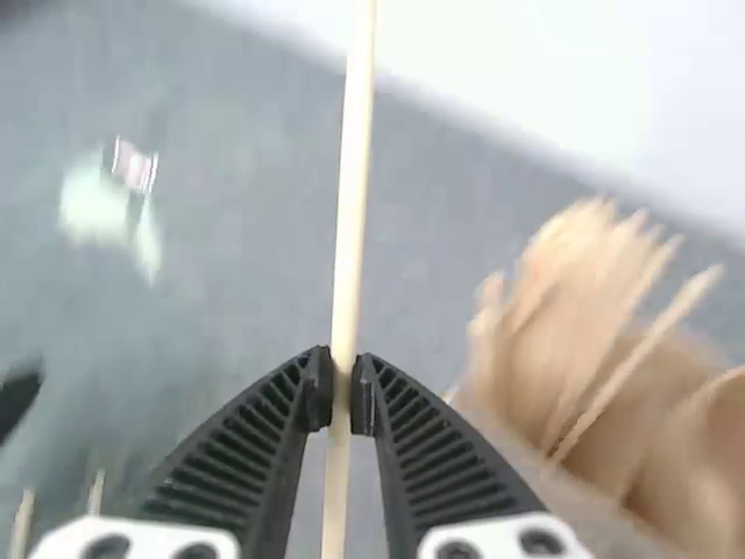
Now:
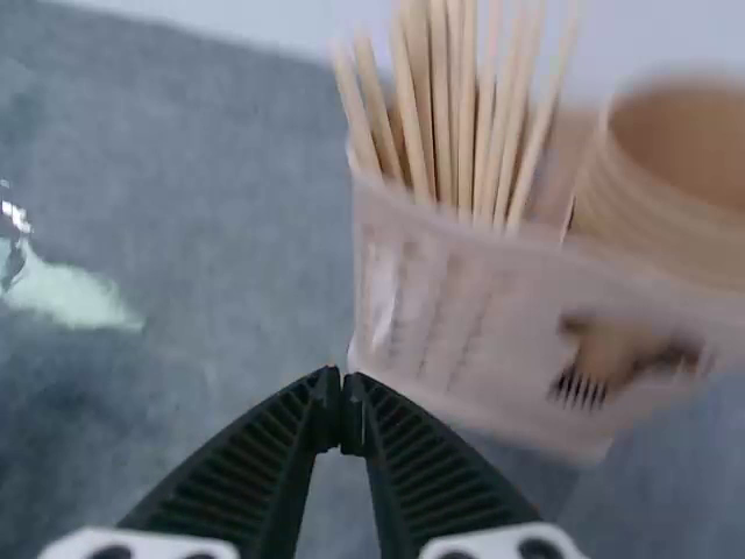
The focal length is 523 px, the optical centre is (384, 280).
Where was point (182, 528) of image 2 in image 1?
on the gripper
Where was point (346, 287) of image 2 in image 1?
hidden
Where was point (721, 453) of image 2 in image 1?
out of view
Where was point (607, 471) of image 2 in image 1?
out of view
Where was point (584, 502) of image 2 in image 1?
out of view
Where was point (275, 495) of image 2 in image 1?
on the gripper
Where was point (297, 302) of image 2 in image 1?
hidden
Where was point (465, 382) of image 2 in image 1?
hidden
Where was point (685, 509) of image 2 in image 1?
out of view
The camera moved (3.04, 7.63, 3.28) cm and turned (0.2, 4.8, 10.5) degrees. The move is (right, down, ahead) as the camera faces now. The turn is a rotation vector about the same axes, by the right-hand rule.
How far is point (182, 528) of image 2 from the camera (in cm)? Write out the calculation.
Match in image 1: it moves with the camera, so can't triangulate
Depth ≈ 7.8 cm
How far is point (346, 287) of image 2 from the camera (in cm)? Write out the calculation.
Match in image 1: hidden, so can't triangulate
Depth ≈ 31.9 cm
